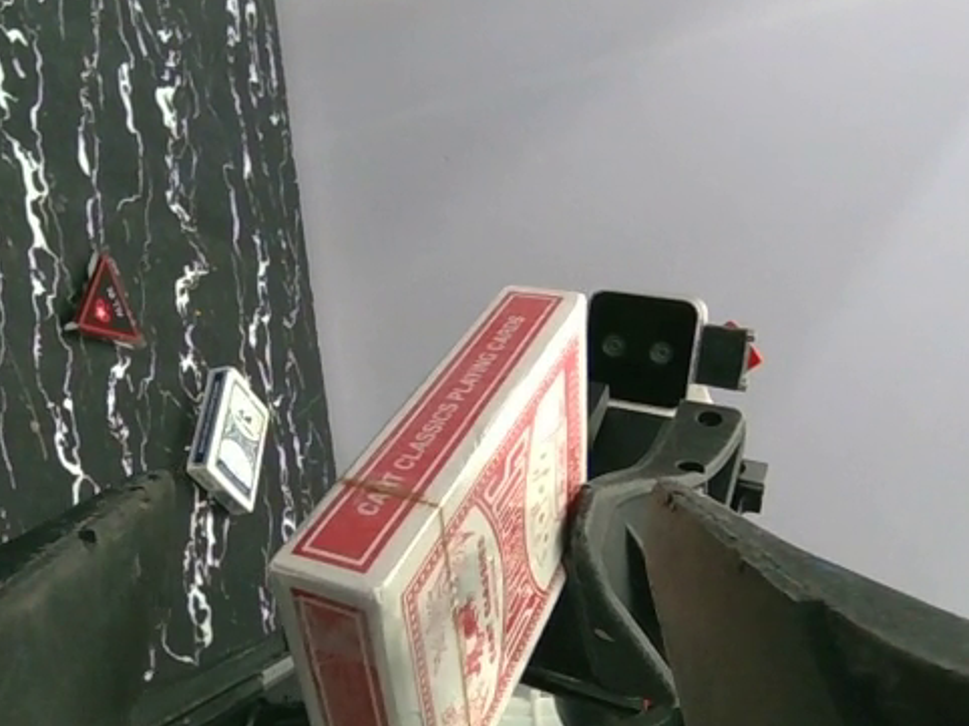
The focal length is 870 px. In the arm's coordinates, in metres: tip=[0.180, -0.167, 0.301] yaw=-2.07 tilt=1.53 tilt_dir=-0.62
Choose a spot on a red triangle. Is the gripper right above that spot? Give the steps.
Red triangle: pixel (105, 318)
Going straight down, the gripper lands at: (404, 496)
Gap right in the image ≈ 0.219 m, after correcting for the viewing angle (in raw pixels, the point is left of the landing spot)
Gap up in the image ≈ 0.265 m
Image right, in the arm's axes = (cos(yaw), sin(yaw)) = (cos(-2.07), sin(-2.07)) = (-0.479, -0.878)
Image up, in the arm's axes = (-sin(yaw), cos(yaw)) = (0.878, -0.479)
Move = gap right × image right + gap up × image up = 0.219 × (-0.479, -0.878) + 0.265 × (0.878, -0.479) = (0.128, -0.319) m
New position = tip + move = (0.180, -0.167) + (0.128, -0.319) = (0.308, -0.486) m
Distance to move = √(0.128² + (-0.319)²) = 0.344 m
Lined up (within 0.02 m)? 0.344 ≥ 0.02, so no
